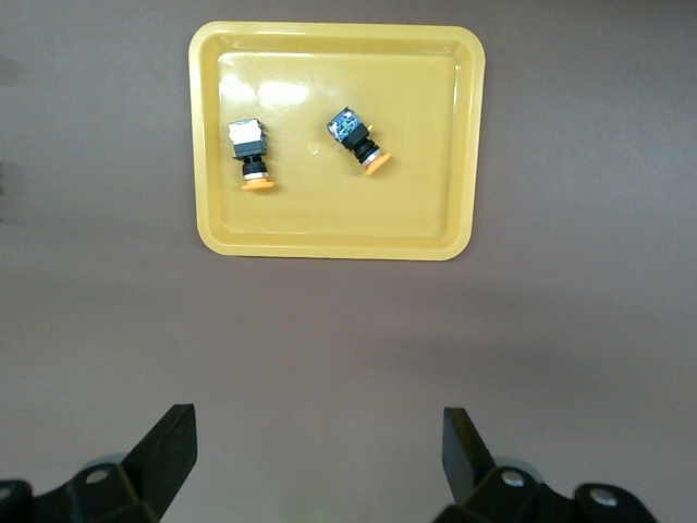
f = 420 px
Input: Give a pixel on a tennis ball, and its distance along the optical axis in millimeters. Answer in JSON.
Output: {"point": null, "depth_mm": null}
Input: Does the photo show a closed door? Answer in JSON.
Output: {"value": false}
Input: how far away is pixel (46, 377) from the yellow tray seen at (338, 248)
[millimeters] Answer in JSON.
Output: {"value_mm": 456}
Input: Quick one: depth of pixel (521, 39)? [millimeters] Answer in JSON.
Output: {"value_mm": 492}
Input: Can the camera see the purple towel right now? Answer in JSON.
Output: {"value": false}
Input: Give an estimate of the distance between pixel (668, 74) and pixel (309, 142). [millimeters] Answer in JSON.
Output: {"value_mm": 437}
